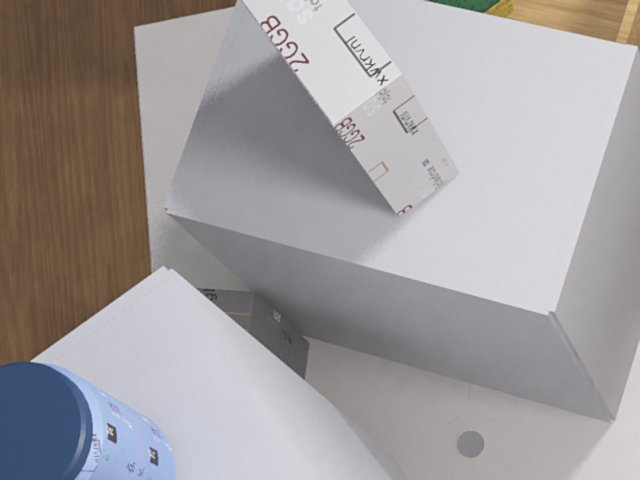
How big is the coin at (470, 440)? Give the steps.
Physical size ≈ 2.4 cm
Edges: (470, 431), (470, 457)
Size in the image = 457 - 431 = 26 px
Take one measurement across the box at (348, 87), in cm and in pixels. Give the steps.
Physical size ≈ 5.5 cm
Edges: (320, 108), (389, 58)
Size in the image = √((389 - 320)² + (108 - 58)²) = 85 px
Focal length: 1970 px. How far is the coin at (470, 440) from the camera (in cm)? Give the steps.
Distance = focal length · physical size / size in the image = 1970 · 2.4 / 26 = 181.8 cm
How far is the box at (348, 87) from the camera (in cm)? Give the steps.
Distance = focal length · physical size / size in the image = 1970 · 5.5 / 85 = 127.5 cm
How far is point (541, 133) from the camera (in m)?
1.459
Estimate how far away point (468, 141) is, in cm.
147.1
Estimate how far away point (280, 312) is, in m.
1.793
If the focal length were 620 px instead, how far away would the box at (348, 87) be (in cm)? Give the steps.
Distance = focal length · physical size / size in the image = 620 · 5.5 / 85 = 40.1 cm
